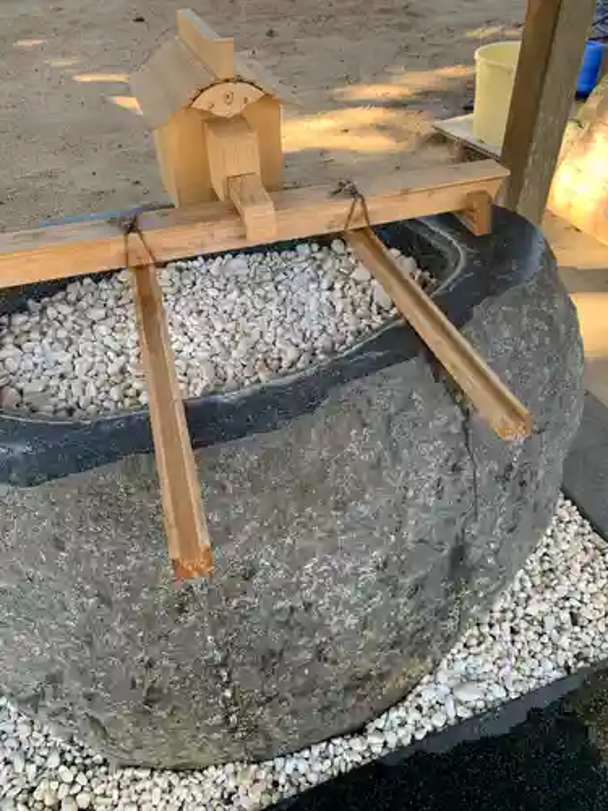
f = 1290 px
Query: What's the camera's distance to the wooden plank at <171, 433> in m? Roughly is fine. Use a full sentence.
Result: The wooden plank at <171, 433> has a depth from the camera of 1.8 m.
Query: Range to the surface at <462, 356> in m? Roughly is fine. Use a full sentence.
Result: Relative to the camera, the surface at <462, 356> sits at a depth of 1.9 m.
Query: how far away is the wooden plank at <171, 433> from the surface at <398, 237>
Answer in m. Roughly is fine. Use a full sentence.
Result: The wooden plank at <171, 433> lies at a distance from the surface at <398, 237> of about 0.9 m.
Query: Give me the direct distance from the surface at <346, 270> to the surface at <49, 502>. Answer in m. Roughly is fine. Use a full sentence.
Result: As the crow flies, the surface at <346, 270> to the surface at <49, 502> is 0.9 m.
